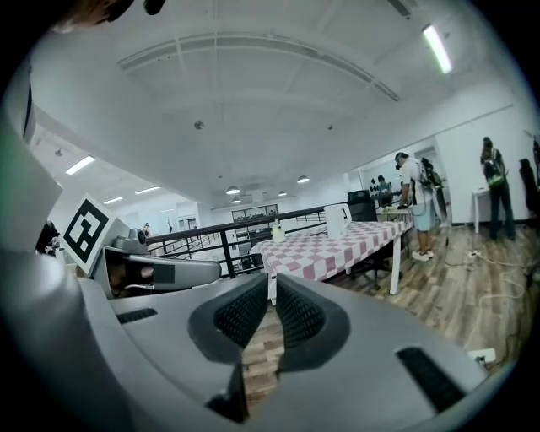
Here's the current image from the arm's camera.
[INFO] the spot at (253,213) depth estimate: 8.4m
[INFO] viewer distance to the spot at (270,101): 2.3m
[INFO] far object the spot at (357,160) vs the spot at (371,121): the spot at (357,160)
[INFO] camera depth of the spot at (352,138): 3.5m
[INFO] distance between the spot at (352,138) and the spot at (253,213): 6.7m
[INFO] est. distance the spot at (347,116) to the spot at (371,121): 0.8m
